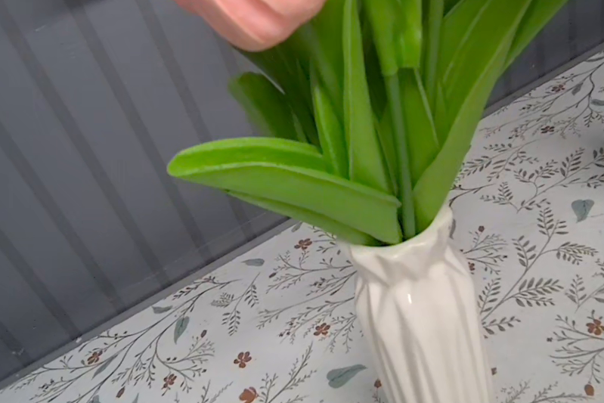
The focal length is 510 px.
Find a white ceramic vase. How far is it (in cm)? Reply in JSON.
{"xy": [416, 306], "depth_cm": 22.4}
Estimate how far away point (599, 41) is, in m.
0.712
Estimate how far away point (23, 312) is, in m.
0.545
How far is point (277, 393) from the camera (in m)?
0.406
